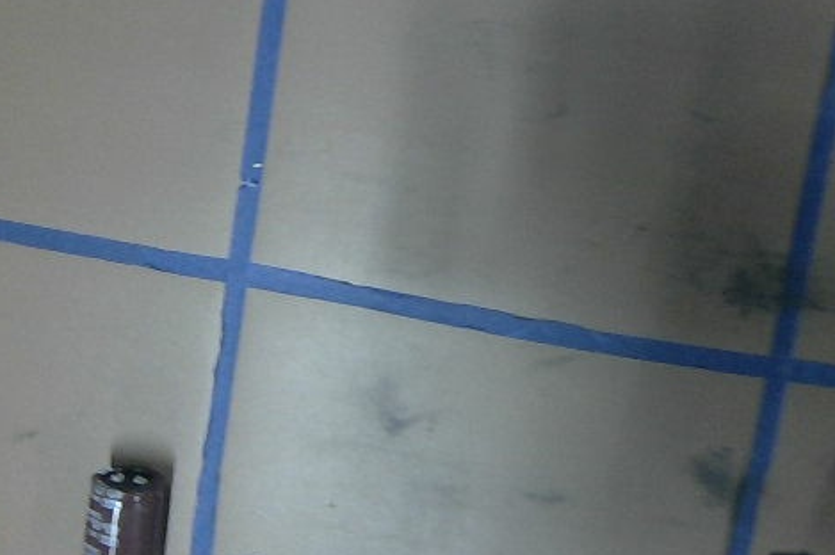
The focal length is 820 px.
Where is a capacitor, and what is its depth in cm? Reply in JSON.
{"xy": [123, 548], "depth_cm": 35.3}
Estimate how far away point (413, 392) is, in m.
0.370
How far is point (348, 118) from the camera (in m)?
0.355
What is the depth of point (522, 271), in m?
0.362
